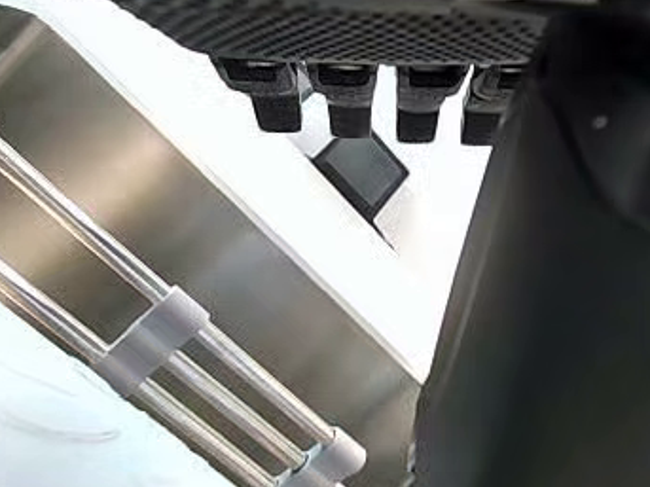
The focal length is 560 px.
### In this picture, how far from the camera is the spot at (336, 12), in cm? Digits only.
6.6

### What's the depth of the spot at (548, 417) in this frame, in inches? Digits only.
2.0

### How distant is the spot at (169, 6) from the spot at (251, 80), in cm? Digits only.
5.9

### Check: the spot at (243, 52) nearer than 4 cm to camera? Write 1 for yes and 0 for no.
0

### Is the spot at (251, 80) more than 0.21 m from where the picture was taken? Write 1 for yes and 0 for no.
0

